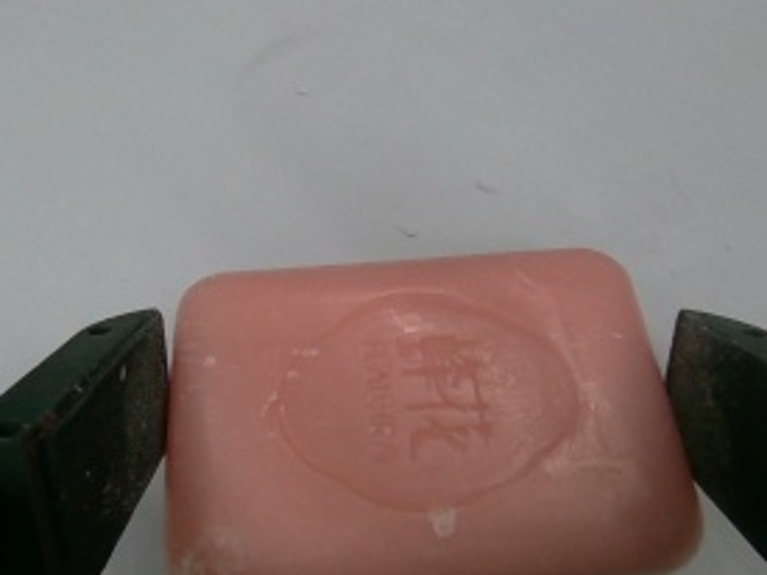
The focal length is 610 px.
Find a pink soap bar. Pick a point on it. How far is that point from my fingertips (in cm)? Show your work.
Where the fingertips would meet: at (412, 356), depth ≈ 11.2 cm
Pink soap bar: at (425, 442), depth ≈ 7.7 cm
Ahead = object depth - fingertip depth = 7.7 - 11.2 = -3.5 cm
Right of the fingertips ≈ -0.1 cm
Down from the fingertips ≈ 0.9 cm
Straight-line distance = √(ahead² + right² + down²) = √((-3.5)² + (-0.1)² + 0.9²) = 3.6 cm
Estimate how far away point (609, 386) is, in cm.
8.1
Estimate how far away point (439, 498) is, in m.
0.075
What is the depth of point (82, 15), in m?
0.171
